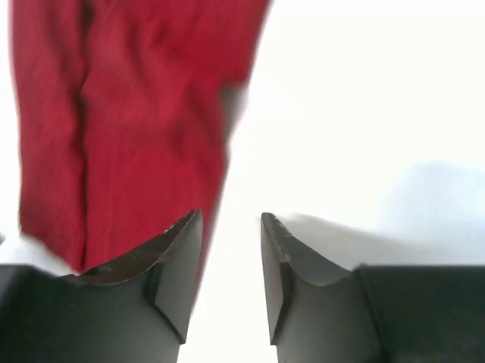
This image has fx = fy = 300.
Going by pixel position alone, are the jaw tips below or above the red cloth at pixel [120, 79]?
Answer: below
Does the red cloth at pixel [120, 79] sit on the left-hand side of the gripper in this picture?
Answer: yes
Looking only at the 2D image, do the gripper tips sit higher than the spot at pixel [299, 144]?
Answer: no
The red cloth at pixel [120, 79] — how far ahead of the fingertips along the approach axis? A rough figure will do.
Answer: 12 centimetres
